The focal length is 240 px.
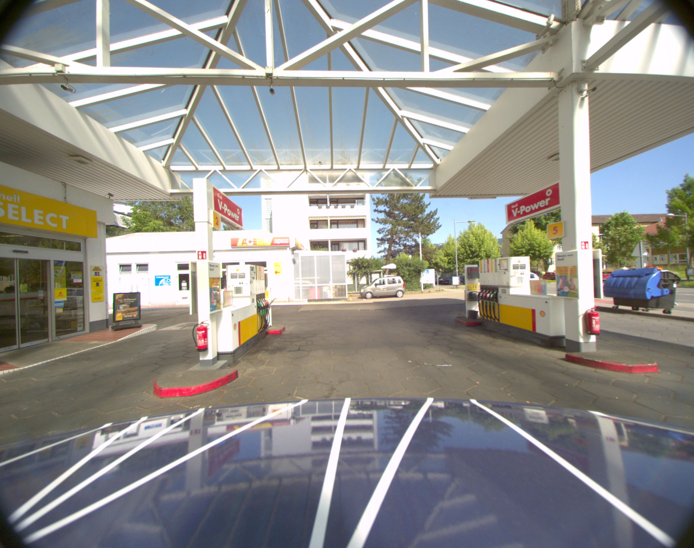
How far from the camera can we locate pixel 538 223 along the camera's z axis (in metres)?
5.44

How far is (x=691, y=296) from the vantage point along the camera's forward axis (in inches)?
577

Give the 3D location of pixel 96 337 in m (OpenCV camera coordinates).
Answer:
(-7.55, 1.83, 7.32)

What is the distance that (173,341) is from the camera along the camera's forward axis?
7274mm

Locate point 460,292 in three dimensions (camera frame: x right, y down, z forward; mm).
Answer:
(10017, 1382, 21680)

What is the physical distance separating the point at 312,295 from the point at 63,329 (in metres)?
11.2

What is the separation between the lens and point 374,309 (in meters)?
13.2

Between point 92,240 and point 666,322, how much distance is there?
17.1 m

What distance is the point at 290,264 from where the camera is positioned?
1618 cm

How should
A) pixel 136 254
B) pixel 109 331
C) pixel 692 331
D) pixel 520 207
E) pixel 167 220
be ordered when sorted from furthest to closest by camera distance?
pixel 167 220 → pixel 136 254 → pixel 109 331 → pixel 692 331 → pixel 520 207

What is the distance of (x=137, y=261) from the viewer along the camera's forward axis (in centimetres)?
1569

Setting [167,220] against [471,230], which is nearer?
[471,230]

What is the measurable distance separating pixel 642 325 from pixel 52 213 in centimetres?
1643

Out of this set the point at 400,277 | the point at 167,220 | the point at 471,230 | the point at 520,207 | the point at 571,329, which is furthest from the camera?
the point at 167,220

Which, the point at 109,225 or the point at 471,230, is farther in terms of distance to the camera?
the point at 471,230

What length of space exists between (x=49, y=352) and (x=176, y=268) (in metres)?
10.9

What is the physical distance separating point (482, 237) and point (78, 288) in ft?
115

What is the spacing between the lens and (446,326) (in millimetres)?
8108

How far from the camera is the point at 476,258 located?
30.3 meters

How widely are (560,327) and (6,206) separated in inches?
466

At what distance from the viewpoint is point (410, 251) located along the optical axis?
32.2 meters

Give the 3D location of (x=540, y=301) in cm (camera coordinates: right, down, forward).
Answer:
(418, 55, 529)

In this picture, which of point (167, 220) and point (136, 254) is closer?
point (136, 254)
